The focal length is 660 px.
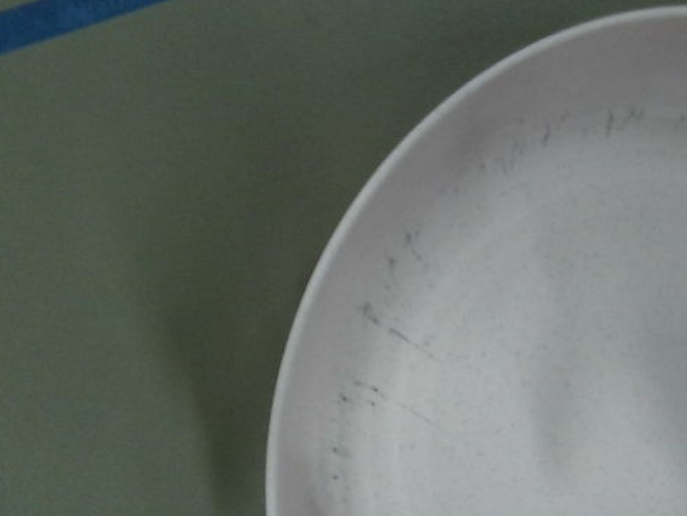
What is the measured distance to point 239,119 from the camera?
0.577 ft

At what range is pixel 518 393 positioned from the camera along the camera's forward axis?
0.584 ft

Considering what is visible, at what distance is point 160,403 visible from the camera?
0.172 metres

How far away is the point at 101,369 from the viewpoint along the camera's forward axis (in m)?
0.168

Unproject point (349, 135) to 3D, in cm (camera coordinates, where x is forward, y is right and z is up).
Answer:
(18.2, 0.2, 3.4)

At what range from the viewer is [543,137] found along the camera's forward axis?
0.175 metres

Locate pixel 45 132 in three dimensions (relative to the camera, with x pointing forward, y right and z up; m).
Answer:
(0.166, -0.076, 0.032)

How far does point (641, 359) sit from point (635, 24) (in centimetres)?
8.7

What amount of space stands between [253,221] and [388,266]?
1.53 inches

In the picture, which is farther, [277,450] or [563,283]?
[563,283]

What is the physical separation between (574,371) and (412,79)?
91 millimetres

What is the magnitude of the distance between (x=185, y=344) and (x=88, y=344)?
0.083ft

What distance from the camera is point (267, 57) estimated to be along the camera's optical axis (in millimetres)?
177

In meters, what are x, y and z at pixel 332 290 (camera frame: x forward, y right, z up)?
(0.153, -0.003, -0.008)

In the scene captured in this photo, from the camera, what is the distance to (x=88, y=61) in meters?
0.168

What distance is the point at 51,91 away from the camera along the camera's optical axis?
16.6cm

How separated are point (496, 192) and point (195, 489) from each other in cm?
11.3

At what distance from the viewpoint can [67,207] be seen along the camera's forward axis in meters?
0.167
